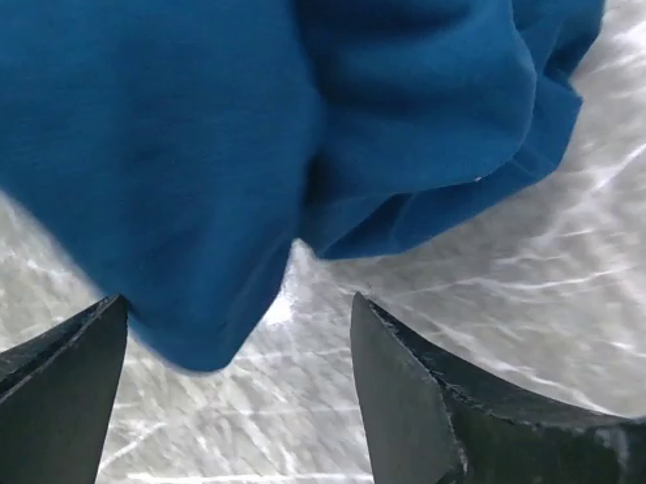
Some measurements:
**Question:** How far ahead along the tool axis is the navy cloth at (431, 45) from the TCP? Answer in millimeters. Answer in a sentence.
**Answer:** The along-axis distance from the fingertips to the navy cloth at (431, 45) works out to 56 millimeters.

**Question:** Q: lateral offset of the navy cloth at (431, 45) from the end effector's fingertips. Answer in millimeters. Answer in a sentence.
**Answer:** To line the gripper up with the navy cloth at (431, 45), it needs to move 55 millimeters right.

